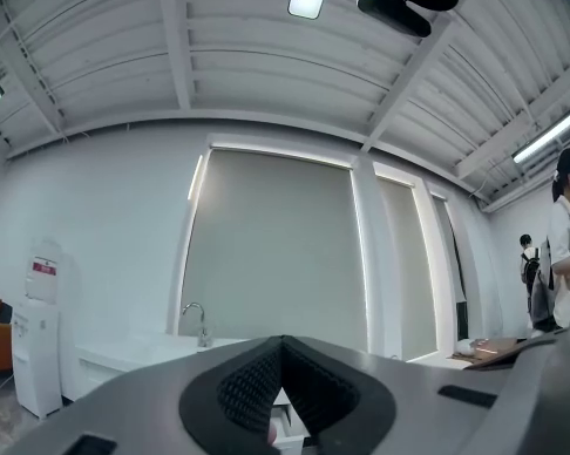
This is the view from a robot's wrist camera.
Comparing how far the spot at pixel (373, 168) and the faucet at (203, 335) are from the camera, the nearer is the faucet at (203, 335).
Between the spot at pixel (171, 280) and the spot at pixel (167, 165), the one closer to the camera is the spot at pixel (171, 280).
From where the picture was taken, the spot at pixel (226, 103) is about 1.55 m away.
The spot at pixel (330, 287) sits 1.35 m from the camera.
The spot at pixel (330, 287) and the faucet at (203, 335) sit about 1.00 m from each other.
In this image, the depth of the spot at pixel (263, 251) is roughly 1.37 m.
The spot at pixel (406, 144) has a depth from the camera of 1.90 m.
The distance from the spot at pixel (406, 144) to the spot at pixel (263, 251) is 2.15 m.
